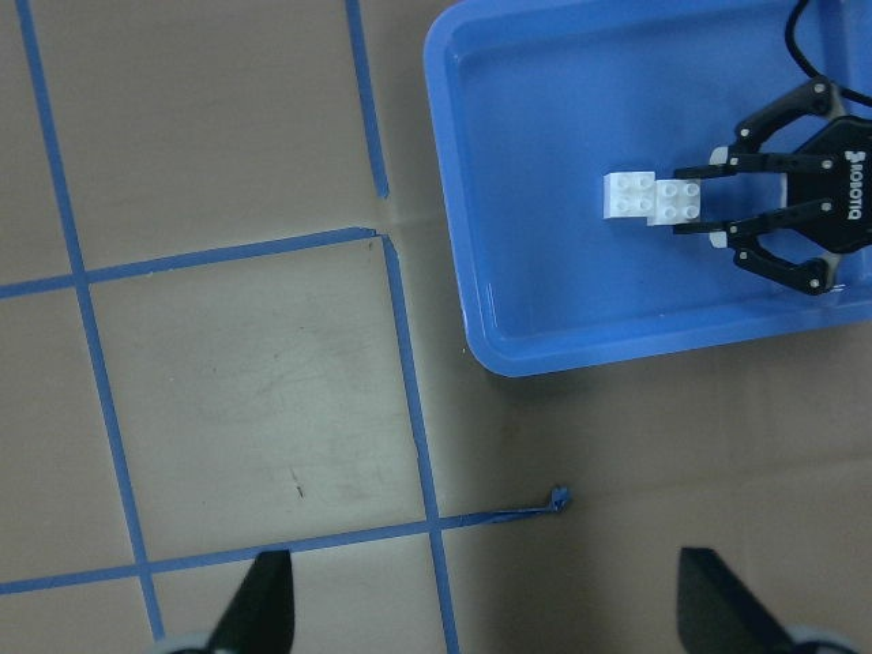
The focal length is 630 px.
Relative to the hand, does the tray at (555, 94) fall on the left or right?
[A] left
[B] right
B
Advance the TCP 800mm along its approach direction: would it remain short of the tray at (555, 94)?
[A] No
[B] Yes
A
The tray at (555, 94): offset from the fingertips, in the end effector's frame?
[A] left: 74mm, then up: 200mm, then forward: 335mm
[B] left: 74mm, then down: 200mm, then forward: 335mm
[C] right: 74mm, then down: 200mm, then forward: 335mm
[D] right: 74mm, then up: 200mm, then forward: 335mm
D
